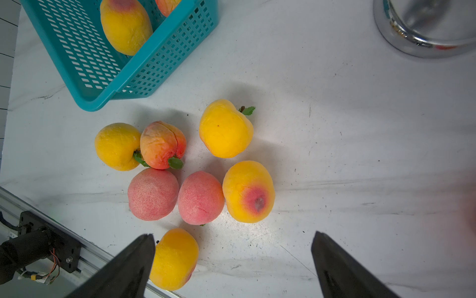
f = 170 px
To get rid of the pink-orange peach at column 152, row 191 with a single half-width crop, which side should I cut away, left or right?
Left
Which way does the teal basket at column 103, row 75 travel if it's shoved inward, toward the photo's middle, left or right?
Right
